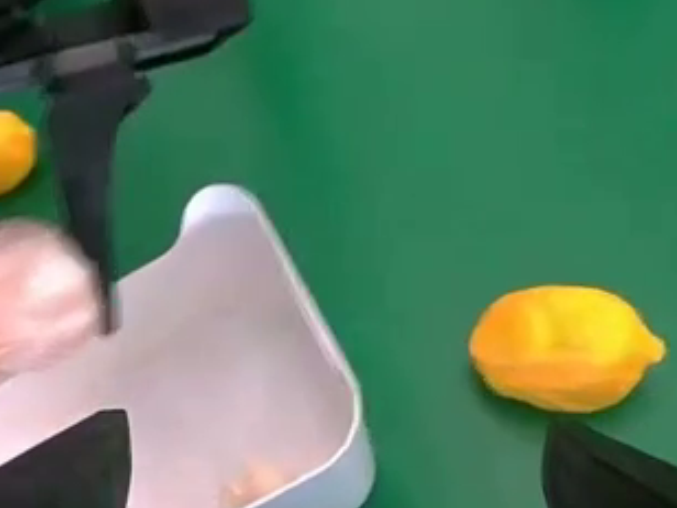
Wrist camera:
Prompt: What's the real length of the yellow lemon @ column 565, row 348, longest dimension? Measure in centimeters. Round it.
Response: 7

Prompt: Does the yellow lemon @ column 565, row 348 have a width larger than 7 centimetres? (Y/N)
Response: N

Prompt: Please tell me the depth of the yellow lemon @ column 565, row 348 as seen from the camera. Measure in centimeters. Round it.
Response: 26

